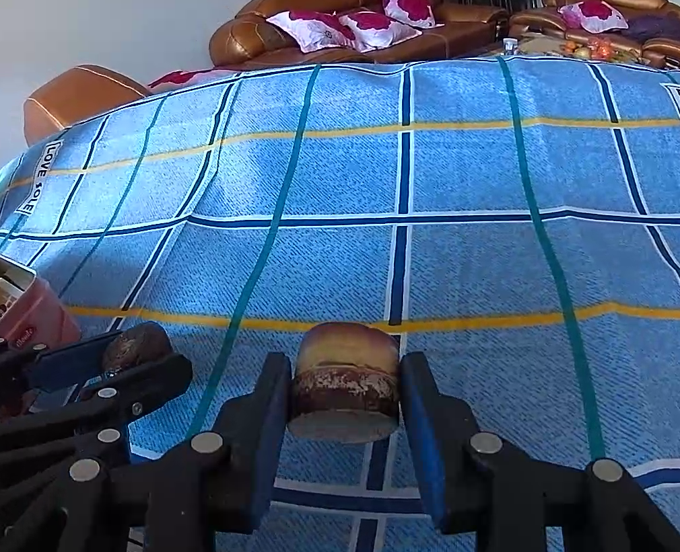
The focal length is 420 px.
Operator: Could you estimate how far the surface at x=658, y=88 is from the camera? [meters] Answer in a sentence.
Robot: From where the picture was taken, the surface at x=658, y=88 is about 0.225 m away.
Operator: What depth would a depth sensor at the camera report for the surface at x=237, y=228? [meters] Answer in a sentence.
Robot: The surface at x=237, y=228 appears at a camera distance of 0.252 m.
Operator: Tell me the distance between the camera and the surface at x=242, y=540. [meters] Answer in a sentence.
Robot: Seen from the camera, the surface at x=242, y=540 lies at a depth of 0.121 m.
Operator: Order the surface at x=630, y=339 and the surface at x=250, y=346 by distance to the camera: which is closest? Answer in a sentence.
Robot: Comparing how far the surface at x=630, y=339 and the surface at x=250, y=346 are from the camera, the nearer is the surface at x=630, y=339.
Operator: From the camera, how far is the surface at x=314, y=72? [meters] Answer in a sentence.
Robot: The distance from the camera to the surface at x=314, y=72 is 0.312 m.
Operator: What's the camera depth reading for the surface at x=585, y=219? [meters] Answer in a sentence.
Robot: From where the picture was taken, the surface at x=585, y=219 is about 0.206 m away.
